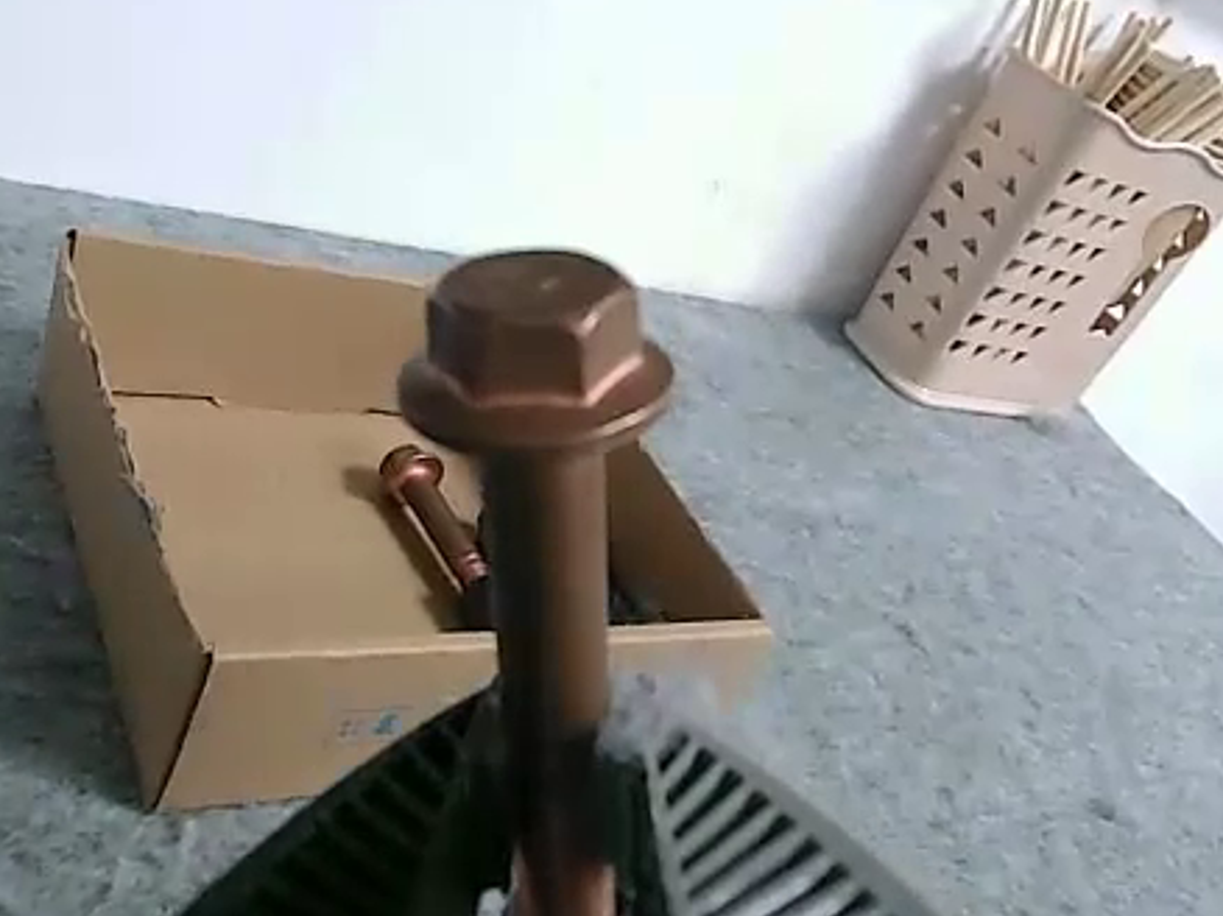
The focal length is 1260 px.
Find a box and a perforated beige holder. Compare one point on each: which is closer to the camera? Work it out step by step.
Box: at (216, 386), depth: about 37.9 cm
Perforated beige holder: at (1059, 222), depth: about 58.8 cm
Depths: 37.9 < 58.8
Closer: box
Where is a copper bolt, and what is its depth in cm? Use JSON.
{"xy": [537, 375], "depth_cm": 9.3}
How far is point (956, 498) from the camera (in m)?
0.592
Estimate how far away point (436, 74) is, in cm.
48.2
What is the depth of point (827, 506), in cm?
52.7
